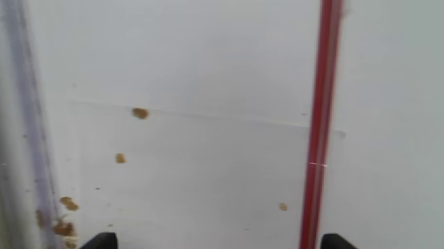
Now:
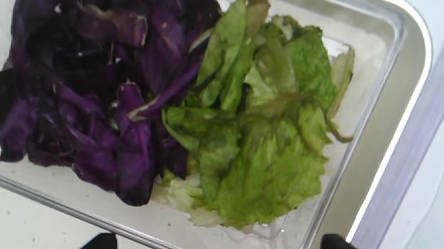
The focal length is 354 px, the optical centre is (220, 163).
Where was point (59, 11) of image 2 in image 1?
out of view
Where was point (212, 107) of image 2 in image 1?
out of view
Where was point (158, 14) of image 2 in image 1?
out of view
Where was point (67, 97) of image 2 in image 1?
out of view
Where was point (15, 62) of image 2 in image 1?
out of view
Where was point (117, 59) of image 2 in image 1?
out of view
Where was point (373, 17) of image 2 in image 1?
out of view
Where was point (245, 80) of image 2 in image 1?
out of view
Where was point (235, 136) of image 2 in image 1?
out of view
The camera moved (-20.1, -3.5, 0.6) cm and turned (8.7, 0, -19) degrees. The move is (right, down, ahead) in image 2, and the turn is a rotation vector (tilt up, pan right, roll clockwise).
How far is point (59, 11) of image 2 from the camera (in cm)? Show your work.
Match in image 1: out of view, so can't triangulate
Depth by eye ~ 17.3 cm
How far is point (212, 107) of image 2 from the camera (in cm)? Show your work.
Match in image 1: out of view, so can't triangulate
Depth by eye ~ 17.5 cm
